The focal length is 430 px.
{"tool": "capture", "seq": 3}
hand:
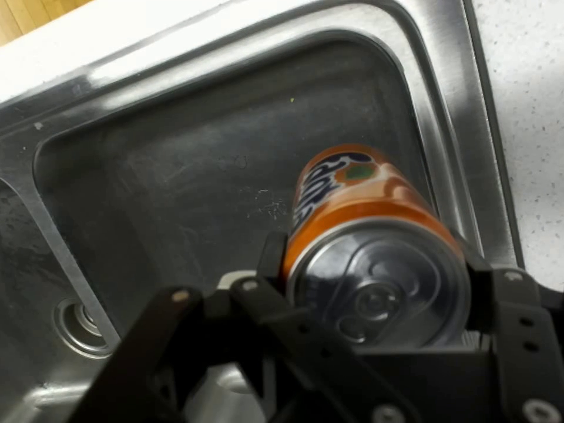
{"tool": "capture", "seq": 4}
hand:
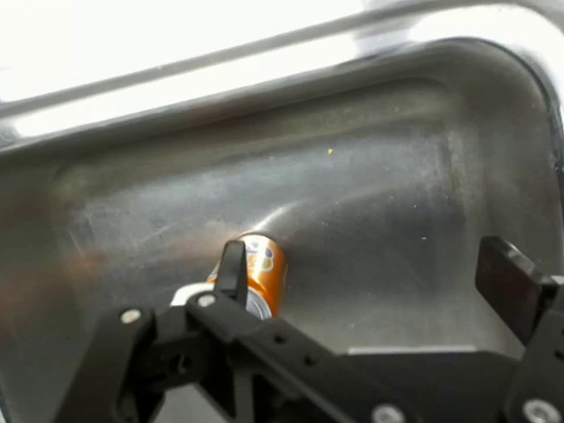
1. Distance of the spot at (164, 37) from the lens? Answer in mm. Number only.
203
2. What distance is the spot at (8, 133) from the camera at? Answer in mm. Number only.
228
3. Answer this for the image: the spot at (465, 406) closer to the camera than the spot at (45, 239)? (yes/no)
Yes
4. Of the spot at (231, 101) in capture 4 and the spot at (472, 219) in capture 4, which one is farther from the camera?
spot at (472, 219) in capture 4
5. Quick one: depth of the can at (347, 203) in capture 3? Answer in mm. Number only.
139
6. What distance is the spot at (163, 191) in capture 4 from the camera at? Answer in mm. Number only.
348
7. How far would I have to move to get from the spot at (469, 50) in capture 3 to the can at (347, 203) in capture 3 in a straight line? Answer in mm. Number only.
194
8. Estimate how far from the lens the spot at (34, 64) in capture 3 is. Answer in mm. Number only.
341
